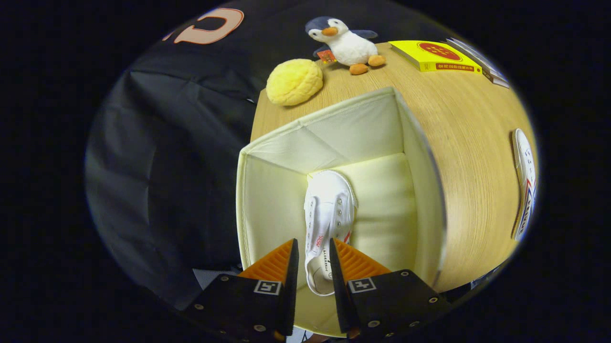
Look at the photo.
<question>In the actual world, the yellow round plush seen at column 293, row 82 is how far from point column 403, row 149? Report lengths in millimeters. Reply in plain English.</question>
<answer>About 283mm apart.</answer>
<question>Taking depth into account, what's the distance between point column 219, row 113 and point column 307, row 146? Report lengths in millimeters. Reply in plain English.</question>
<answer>It comes to 739mm.</answer>
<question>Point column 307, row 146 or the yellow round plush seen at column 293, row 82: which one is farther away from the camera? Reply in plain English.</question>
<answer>the yellow round plush seen at column 293, row 82</answer>
